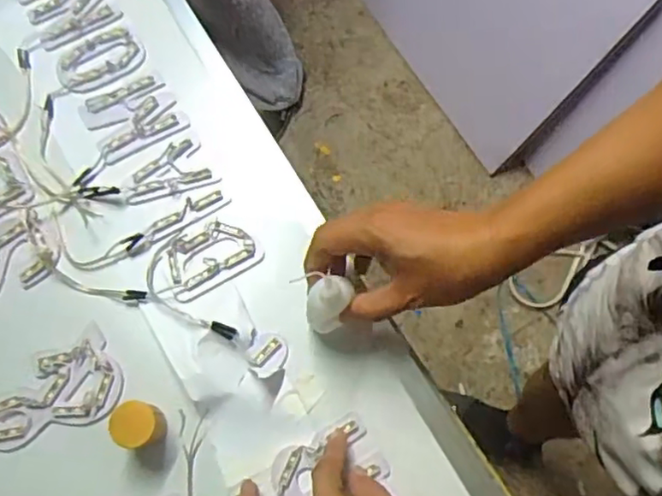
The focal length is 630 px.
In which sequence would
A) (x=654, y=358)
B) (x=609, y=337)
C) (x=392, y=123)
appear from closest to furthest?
(x=654, y=358)
(x=609, y=337)
(x=392, y=123)

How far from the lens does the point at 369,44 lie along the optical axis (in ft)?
4.92

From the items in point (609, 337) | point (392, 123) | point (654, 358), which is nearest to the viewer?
point (654, 358)

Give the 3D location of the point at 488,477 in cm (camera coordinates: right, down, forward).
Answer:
(12.7, 18.5, 50.5)

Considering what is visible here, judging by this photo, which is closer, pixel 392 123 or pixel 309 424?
pixel 309 424

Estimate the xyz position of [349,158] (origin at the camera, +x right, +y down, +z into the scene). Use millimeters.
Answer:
(41, -198, 1389)

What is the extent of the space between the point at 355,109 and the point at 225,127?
0.88 meters

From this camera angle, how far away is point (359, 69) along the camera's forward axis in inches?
57.71

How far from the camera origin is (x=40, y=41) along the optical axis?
23.69 inches

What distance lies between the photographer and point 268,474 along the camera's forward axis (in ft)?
1.59

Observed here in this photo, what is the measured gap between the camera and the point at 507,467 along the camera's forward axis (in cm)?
118.5

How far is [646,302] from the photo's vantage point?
50.3cm

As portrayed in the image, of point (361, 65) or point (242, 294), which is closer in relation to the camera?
point (242, 294)

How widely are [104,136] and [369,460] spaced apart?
1.199 ft

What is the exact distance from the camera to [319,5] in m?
1.53

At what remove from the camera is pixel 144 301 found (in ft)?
1.71

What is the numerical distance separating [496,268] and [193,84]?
335 millimetres

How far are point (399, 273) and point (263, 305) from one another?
140mm

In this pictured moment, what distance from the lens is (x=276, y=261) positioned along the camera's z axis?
0.53 metres

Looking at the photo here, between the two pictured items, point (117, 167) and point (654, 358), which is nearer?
point (654, 358)

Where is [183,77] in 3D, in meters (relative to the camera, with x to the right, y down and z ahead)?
(-0.139, -0.161, 0.591)

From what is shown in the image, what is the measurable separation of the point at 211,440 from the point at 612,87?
43.03 inches

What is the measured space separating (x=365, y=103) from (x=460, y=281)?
1.04 m
